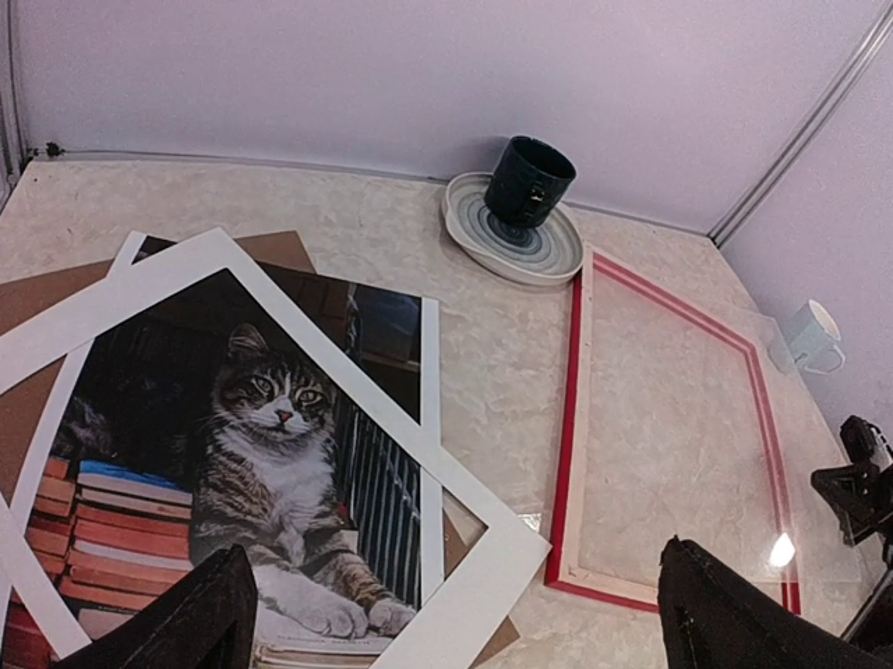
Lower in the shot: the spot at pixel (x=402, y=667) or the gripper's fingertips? The spot at pixel (x=402, y=667) is lower in the shot.
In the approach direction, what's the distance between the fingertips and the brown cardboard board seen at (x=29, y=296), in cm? Approximately 22.6cm.
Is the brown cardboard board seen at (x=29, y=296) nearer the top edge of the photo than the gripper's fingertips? Yes.
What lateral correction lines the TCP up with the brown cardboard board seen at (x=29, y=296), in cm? Close to 34.4cm left.
